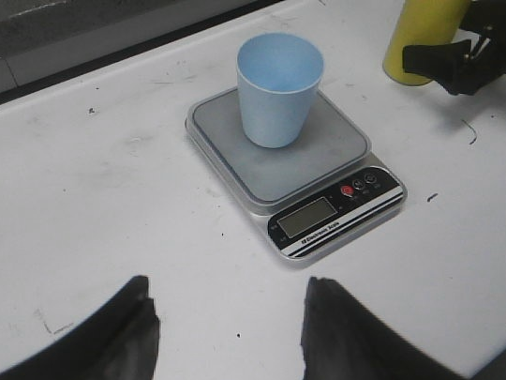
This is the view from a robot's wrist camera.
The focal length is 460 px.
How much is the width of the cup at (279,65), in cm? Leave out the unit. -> 6.5
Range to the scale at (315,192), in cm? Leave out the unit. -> 43.1
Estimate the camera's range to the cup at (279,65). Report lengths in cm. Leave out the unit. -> 42.3
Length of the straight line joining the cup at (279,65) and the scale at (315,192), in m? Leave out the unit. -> 0.122
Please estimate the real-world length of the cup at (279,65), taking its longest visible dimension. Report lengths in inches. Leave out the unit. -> 3.9
